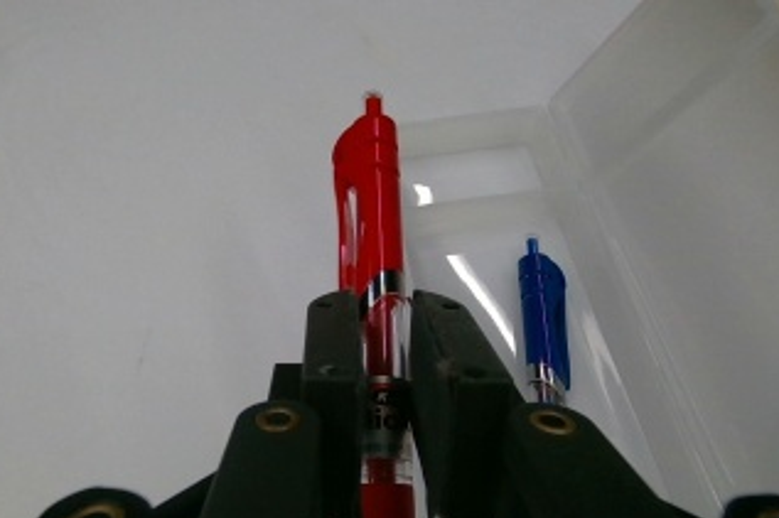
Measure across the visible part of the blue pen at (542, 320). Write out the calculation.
True span ≈ 1.5 cm
Opposite edges: (523, 321), (565, 319)
Apparent span = √((565 - 523)² + (321 - 319)²) = 42 px
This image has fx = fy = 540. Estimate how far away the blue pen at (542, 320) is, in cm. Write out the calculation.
Depth = focal length · true span / apparent span = 540 · 1.5 / 42 = 19.3 cm
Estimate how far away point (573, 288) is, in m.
0.20
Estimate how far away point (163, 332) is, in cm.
20.2
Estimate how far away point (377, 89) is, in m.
0.26
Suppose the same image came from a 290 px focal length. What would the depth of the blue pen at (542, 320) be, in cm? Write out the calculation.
Depth = focal length · true span / apparent span = 290 · 1.5 / 42 = 10.4 cm
